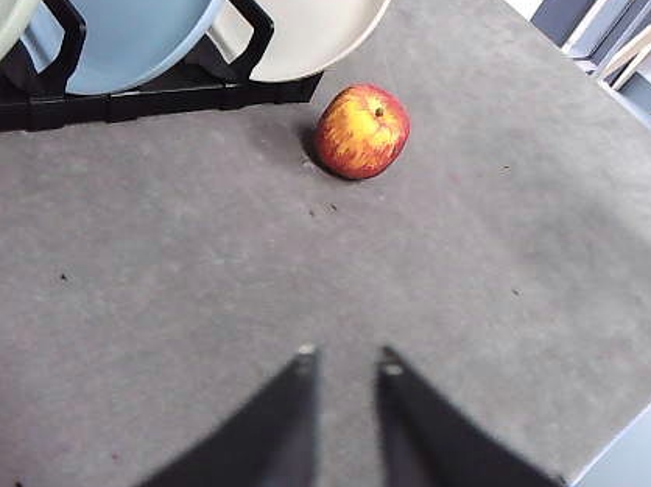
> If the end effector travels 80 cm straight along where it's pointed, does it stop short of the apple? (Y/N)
N.
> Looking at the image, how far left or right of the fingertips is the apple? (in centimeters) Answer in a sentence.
The left/right gap between the gripper fingers and the apple measures 1.1 cm to the right.
